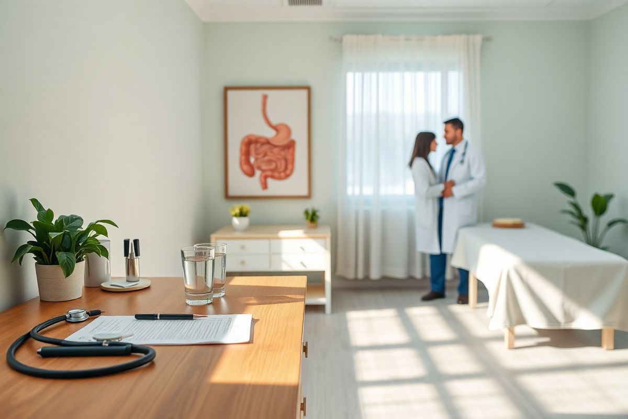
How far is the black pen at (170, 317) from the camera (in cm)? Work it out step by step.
Edge pixels: (134, 316), (207, 316)
Actual size across the line of sight ≈ 18.0 cm
Size in pixels = 207 - 134 = 73 px
Focal length ≈ 520 px
Distance = focal length · actual size / size in pixels = 520 · 18.0 / 73 = 128.2 cm
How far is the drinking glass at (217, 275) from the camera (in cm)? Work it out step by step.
Edge pixels: (214, 242), (214, 298)
Actual size across the line of sight ≈ 15.9 cm
Size in pixels = 298 - 242 = 56 px
Distance = focal length · actual size / size in pixels = 520 · 15.9 / 56 = 147.6 cm
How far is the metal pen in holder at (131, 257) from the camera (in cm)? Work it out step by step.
Edge pixels: (132, 239), (131, 282)
Actual size across the line of sight ≈ 14.6 cm
Size in pixels = √((132 - 131)² + (282 - 239)²) = 43 px
Distance = focal length · actual size / size in pixels = 520 · 14.6 / 43 = 176.6 cm
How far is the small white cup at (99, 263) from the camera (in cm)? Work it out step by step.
Edge pixels: (100, 239), (99, 286)
Actual size across the line of sight ≈ 15.6 cm
Size in pixels = √((100 - 99)² + (286 - 239)²) = 47 px
Distance = focal length · actual size / size in pixels = 520 · 15.6 / 47 = 172.6 cm
